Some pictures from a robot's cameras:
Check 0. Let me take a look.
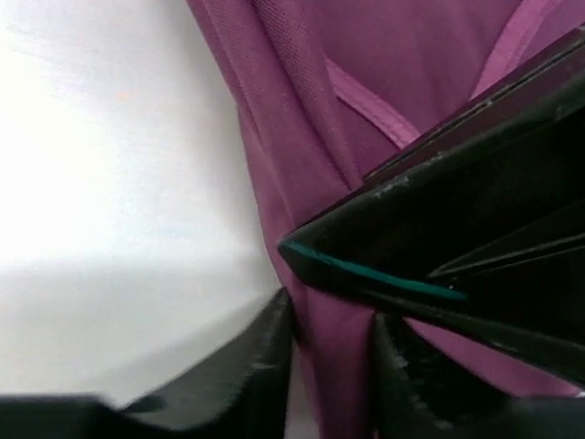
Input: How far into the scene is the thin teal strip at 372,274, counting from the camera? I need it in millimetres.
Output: 117 mm, roughly.
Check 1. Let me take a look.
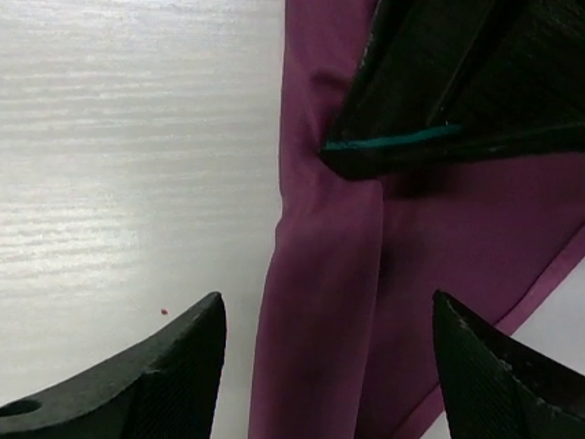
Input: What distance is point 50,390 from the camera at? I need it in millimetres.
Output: I'd say 85 mm.
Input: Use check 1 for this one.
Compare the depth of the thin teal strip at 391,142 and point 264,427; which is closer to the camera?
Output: Pretty sure it's the thin teal strip at 391,142.
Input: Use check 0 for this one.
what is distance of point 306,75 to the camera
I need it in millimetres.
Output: 130 mm or so.
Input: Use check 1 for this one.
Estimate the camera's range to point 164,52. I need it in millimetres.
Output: I'd estimate 167 mm.
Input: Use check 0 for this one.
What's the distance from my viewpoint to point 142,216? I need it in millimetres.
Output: Maybe 135 mm.
